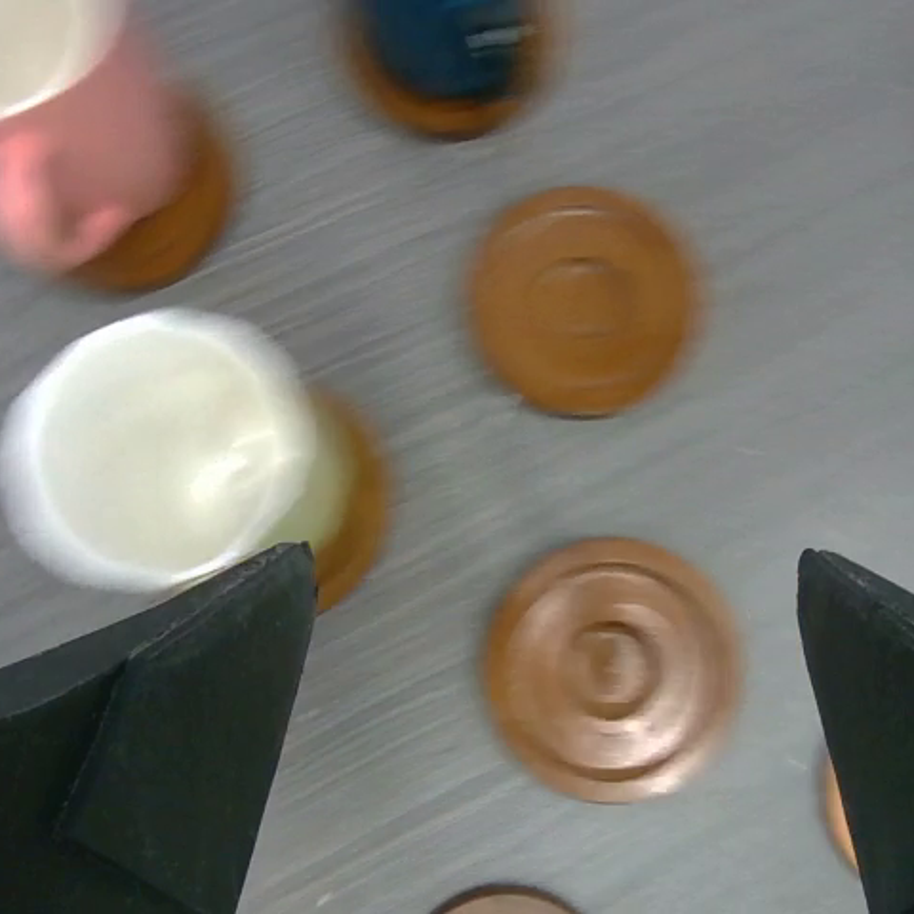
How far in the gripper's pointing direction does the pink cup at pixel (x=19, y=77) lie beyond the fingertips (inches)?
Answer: Roughly 7.9 in.
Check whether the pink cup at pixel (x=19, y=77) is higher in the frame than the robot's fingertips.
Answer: Yes.
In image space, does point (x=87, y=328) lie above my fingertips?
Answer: Yes.
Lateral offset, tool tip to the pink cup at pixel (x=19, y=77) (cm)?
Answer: Something like 18.7 cm to the left.
